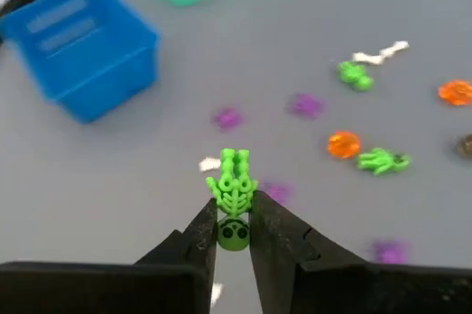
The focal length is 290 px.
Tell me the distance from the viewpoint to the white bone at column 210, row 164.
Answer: 25.3 centimeters
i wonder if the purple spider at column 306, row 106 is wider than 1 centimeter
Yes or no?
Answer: yes
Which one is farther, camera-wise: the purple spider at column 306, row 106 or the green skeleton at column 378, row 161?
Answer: the purple spider
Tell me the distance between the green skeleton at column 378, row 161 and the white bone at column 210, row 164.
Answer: 13.4 centimeters
